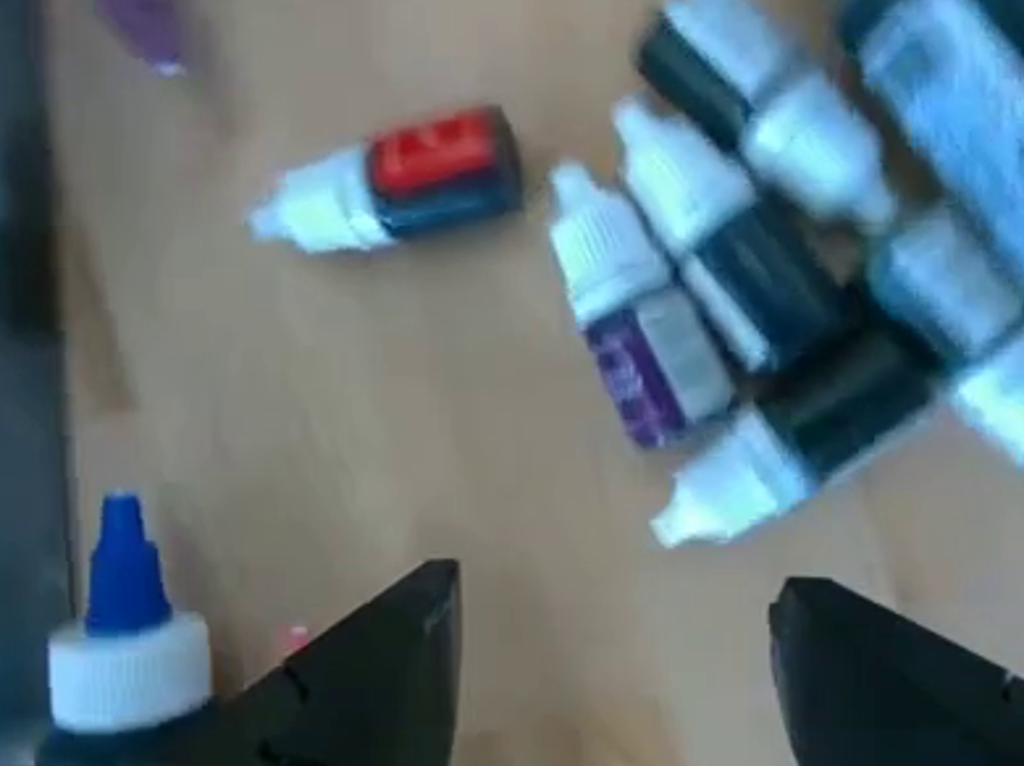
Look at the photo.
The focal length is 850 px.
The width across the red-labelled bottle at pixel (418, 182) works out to 1.8 cm.
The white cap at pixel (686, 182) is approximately 1.3 cm in width.
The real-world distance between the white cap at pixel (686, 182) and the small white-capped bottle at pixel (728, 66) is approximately 1.8 cm.
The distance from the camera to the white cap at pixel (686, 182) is 13.3 cm.
